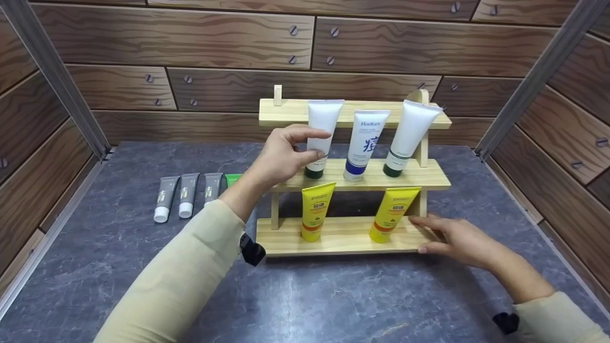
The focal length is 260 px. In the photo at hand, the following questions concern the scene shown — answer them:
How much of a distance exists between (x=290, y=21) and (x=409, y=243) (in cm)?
53.9

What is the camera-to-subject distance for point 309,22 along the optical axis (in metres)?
0.575

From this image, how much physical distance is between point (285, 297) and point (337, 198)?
265 millimetres

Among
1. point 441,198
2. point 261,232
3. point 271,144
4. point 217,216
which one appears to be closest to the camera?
point 217,216

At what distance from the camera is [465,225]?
0.475 m

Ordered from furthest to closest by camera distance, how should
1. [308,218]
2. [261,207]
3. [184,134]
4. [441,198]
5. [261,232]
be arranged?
[184,134]
[441,198]
[261,207]
[261,232]
[308,218]

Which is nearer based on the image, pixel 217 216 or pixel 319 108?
pixel 217 216

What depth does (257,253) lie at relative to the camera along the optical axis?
39.9 cm

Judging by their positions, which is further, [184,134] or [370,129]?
[184,134]

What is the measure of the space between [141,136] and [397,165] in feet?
2.331

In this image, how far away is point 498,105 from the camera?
765mm

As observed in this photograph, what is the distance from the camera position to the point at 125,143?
2.535 ft

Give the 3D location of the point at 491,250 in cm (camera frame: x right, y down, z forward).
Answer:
(31.9, 13.7, 42.0)

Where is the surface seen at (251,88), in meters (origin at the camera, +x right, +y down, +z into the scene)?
(-0.113, -0.203, 0.676)

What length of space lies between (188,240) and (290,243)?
23.3 centimetres

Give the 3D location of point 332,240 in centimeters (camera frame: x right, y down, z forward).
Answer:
(7.5, 15.1, 52.2)

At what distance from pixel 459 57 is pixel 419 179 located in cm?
36.3

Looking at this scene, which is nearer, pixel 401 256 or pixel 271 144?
pixel 271 144

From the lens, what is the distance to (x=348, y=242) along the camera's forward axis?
52.2 cm

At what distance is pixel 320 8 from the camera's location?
55.9 centimetres

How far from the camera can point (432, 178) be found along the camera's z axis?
1.765ft

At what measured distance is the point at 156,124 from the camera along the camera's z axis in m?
0.744

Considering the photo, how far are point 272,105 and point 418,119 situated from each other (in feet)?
0.906
